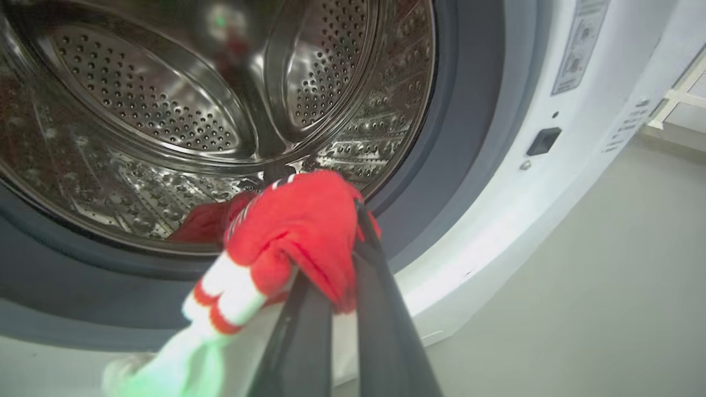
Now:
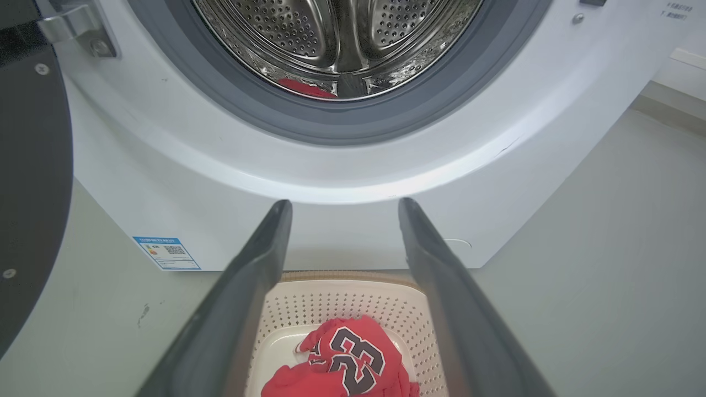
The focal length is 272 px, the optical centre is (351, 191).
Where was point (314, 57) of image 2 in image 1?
[230, 150]
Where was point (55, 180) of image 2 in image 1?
out of view
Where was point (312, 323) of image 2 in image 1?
out of view
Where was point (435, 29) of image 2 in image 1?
[354, 104]
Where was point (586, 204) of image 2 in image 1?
hidden
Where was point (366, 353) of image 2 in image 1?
out of view
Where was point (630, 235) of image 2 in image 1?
[560, 248]
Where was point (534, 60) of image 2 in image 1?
[486, 203]
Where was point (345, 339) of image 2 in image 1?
out of view
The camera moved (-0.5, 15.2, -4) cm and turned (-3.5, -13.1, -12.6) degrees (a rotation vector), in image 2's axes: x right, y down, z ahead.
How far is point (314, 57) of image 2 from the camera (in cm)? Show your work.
In image 1: (230, 150)
Lens distortion: small
With the camera's turn undone = (230, 150) rotated by (3.5, 13.1, 12.6) degrees = (310, 119)
Shift in y = 119 - 57 = 62 px
Pixels from centre = 119 - 191 = -72 px
Depth = (focal length * move down - pixels from centre * move ahead) / shift = (272 * 15.2 - (-72) * (-4)) / 62 = (4134.4 - 288) / 62 = 3846.4 / 62 = 62.0 cm
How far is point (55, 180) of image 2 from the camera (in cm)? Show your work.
In image 1: out of view, so can't triangulate
Depth by eye ≈ 20.6 cm
